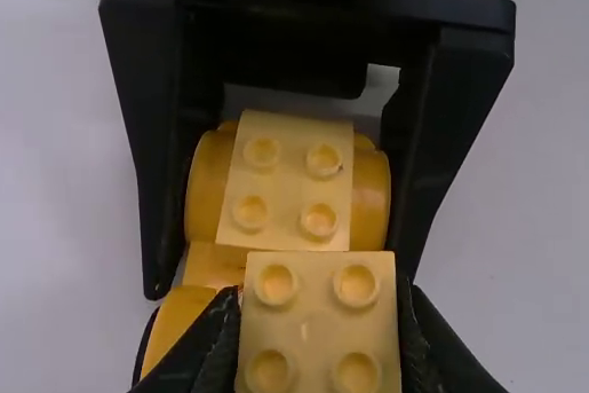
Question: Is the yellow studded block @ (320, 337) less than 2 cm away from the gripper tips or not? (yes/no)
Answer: yes

